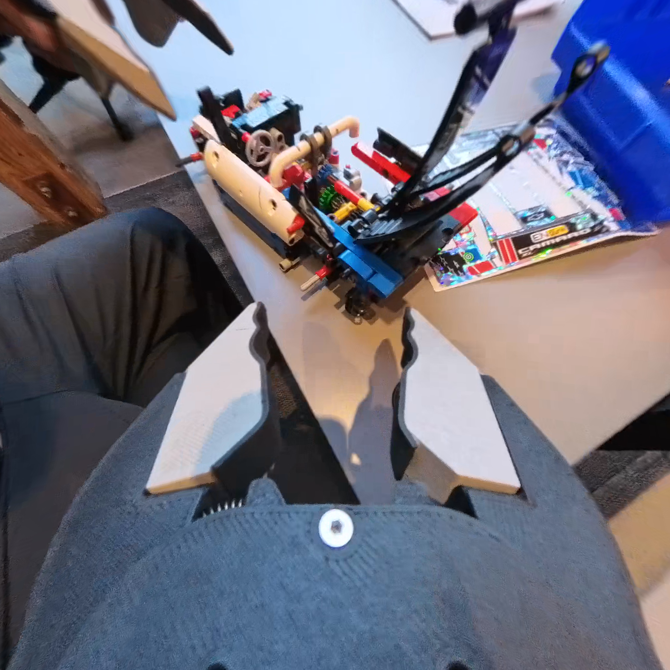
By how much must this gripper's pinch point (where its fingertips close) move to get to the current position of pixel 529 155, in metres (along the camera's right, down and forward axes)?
(0.185, -0.156, 0.115)

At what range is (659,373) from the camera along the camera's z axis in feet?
0.622

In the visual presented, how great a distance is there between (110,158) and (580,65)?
1710mm

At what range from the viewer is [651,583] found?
85 millimetres

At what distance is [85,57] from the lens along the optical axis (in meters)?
0.175

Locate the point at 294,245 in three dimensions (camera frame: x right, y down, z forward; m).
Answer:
(-0.030, -0.066, 0.207)

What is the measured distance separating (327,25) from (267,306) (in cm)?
39.9

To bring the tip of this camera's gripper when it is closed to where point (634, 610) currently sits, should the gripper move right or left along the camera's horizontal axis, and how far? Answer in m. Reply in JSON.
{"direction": "right", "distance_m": 0.047}

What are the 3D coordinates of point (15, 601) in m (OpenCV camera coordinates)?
(-0.231, 0.193, 0.204)

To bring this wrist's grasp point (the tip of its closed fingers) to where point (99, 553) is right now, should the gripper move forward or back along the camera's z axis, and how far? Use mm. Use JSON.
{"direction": "back", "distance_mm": 103}

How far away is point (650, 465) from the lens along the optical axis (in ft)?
2.522

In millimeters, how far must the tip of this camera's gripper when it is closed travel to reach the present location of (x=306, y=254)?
90

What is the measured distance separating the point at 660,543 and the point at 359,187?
0.243m

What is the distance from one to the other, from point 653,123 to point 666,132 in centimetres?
1.2

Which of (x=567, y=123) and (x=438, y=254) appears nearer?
(x=438, y=254)

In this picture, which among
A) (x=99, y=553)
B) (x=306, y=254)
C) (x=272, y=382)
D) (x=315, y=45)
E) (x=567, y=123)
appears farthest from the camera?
(x=272, y=382)

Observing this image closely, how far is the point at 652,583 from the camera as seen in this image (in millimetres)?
85

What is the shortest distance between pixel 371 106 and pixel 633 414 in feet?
1.149

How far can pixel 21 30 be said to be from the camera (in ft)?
0.608

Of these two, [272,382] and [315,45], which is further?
[272,382]

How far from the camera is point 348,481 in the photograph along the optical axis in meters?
0.168

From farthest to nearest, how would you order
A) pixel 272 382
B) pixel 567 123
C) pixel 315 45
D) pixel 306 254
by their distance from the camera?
1. pixel 272 382
2. pixel 315 45
3. pixel 567 123
4. pixel 306 254

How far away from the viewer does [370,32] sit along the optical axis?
1.150 ft

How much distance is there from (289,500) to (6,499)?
0.228m

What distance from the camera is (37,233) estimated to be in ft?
3.569

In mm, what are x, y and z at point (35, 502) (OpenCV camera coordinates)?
(-251, 140, 235)

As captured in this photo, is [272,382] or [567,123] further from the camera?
[272,382]
